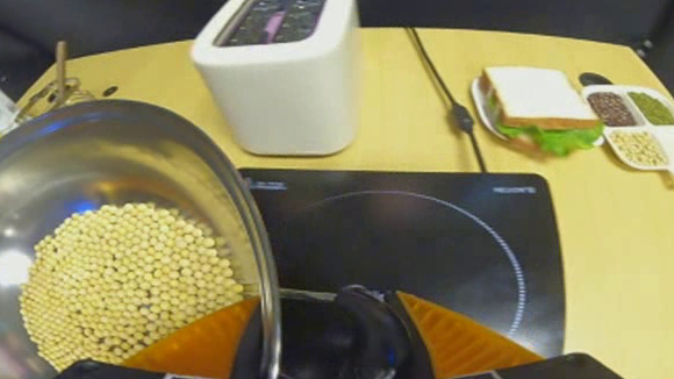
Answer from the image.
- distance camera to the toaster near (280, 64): 8.9 inches
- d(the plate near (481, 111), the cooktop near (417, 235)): 7.3 inches
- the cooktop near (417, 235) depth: 9.7 inches
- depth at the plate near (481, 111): 13.3 inches
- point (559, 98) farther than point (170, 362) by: 8.3 inches
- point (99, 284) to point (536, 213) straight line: 12.6 inches
